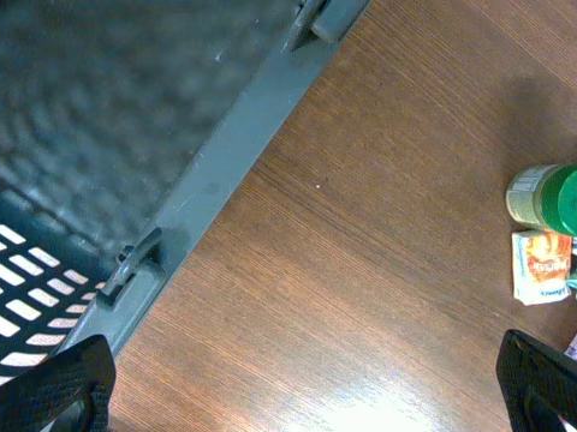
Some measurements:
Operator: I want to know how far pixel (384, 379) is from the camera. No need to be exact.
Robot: approximately 0.43 m
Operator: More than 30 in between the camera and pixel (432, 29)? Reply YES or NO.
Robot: NO
